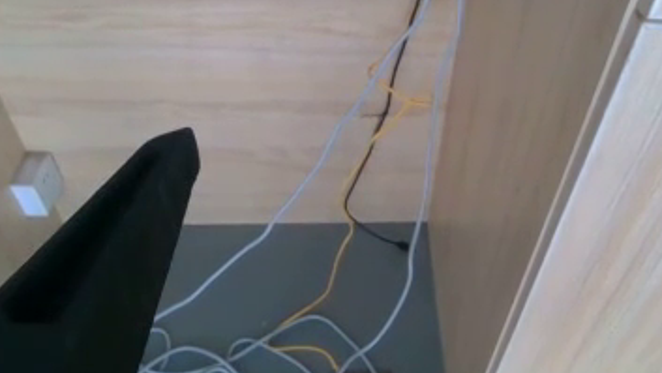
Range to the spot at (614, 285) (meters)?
0.605m, roughly.

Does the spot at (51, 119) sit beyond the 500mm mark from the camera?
Yes.

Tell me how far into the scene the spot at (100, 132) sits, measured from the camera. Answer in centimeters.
Roughly 114.5cm.

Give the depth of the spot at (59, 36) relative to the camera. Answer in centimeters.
Approximately 100.8cm.

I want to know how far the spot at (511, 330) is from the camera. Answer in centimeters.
I'd estimate 69.2cm.

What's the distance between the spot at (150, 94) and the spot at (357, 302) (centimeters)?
51.4cm

